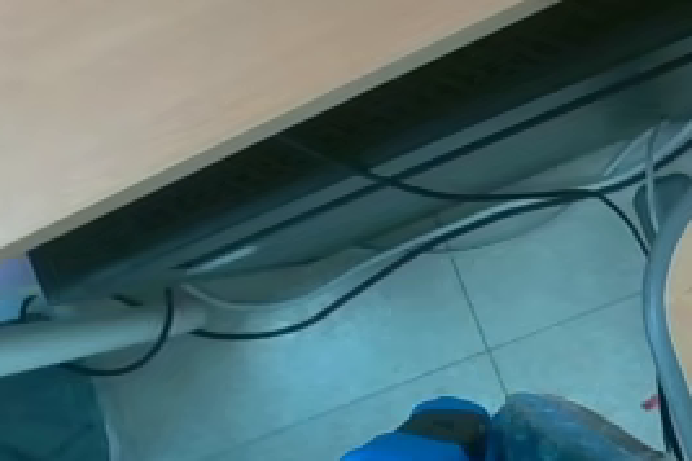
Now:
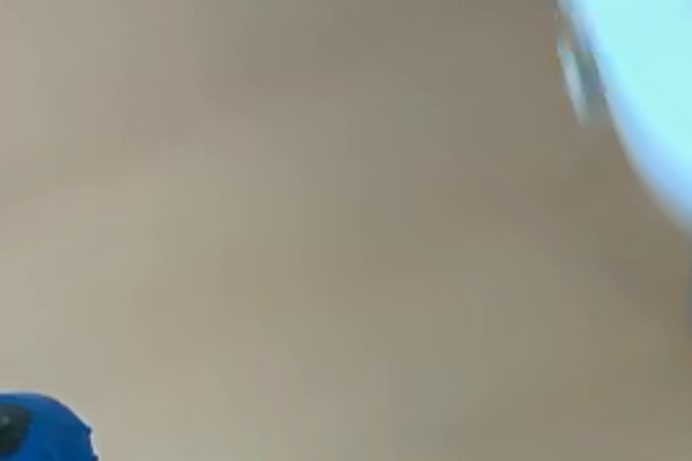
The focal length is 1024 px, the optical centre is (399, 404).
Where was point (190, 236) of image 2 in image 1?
out of view
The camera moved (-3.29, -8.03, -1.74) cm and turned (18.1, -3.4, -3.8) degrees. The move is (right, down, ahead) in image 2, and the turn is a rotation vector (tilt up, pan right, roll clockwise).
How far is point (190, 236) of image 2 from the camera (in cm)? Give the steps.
Same point in image 1: out of view, so can't triangulate
Estimated depth ≈ 50.6 cm
